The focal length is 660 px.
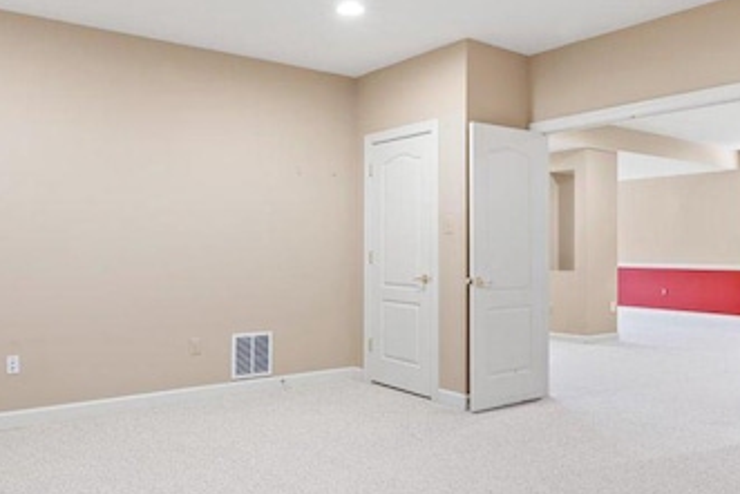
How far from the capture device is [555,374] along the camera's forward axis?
6158 mm

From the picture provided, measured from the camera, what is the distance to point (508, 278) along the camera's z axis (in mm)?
4890

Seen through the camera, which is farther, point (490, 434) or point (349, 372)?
point (349, 372)

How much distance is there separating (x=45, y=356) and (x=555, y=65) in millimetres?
4202

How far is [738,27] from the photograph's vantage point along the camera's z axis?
3.94 meters

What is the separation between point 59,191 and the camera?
14.5 feet

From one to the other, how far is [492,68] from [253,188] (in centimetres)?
209

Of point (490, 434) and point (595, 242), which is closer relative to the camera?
point (490, 434)

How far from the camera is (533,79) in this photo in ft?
17.0

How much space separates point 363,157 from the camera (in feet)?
18.9

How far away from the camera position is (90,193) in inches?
178

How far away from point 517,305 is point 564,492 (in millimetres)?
1974

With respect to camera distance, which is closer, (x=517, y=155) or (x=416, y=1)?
(x=416, y=1)

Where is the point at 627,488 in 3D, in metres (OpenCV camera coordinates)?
(1.24, 1.16, 3.18)

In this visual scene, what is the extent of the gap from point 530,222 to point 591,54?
4.25 feet

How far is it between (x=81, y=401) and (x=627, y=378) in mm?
4544

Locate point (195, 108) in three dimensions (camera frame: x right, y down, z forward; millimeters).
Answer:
(-1336, -1064, 5005)

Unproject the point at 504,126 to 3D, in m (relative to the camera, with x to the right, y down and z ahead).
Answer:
(1.02, -0.92, 4.98)

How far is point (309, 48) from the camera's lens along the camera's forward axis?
16.5 feet

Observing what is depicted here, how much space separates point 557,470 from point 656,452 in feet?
2.37

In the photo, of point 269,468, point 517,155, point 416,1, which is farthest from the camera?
point 517,155

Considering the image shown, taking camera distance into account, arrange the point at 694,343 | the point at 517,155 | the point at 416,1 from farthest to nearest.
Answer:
the point at 694,343
the point at 517,155
the point at 416,1

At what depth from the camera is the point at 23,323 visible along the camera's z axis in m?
4.25
